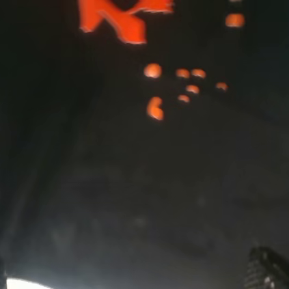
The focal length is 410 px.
Query: Please say distance from gripper finger tip until the red printed character near (x=118, y=17). Use cm.
Result: About 9.9 cm
